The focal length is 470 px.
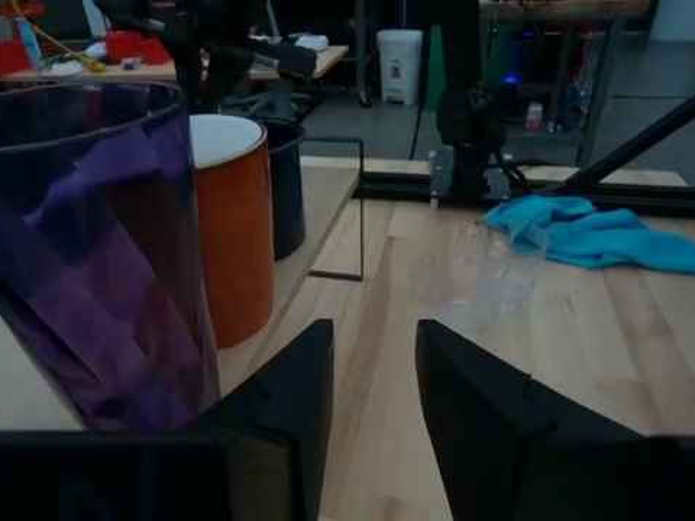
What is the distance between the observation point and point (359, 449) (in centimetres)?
39.8

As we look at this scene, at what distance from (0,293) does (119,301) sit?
38 millimetres

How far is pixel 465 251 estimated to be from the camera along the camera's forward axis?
669mm

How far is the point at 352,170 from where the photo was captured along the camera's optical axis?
54.4 centimetres

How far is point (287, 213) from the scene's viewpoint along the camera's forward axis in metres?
0.347

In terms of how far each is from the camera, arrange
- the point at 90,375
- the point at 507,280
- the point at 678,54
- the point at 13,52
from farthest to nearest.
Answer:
the point at 678,54
the point at 13,52
the point at 507,280
the point at 90,375

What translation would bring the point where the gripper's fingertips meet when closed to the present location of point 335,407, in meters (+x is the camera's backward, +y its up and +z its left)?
(-0.329, -0.118, 0.020)

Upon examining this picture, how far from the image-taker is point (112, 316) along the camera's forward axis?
0.563ft

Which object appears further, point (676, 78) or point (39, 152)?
point (676, 78)

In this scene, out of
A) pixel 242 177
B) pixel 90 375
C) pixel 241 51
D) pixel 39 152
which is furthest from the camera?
pixel 241 51

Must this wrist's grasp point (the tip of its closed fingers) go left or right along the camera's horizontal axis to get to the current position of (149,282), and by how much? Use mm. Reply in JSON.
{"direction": "left", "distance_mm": 84}

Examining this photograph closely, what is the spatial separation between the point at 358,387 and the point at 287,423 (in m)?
0.411

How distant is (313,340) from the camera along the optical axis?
0.091m

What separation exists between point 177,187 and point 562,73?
11.671 feet

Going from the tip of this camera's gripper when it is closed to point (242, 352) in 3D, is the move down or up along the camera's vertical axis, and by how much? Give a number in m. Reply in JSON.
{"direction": "down", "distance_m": 0.036}

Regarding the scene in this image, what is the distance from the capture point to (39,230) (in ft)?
0.475

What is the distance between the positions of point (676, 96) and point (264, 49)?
15.551 feet

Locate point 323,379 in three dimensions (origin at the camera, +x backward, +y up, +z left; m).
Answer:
(-0.080, -0.020, 0.004)

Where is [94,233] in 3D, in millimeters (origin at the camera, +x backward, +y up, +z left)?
(-154, 9, 84)

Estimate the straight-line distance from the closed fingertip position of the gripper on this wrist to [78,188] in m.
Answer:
0.107

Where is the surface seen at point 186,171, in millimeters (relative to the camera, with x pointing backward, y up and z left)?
(-181, 34, 63)

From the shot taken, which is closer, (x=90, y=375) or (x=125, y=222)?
(x=125, y=222)

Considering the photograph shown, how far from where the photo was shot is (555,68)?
10.800 feet

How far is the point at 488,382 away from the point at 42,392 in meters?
0.274

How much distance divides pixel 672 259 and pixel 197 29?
0.623m

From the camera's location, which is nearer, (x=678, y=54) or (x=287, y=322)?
(x=287, y=322)

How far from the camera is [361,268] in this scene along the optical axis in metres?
0.635
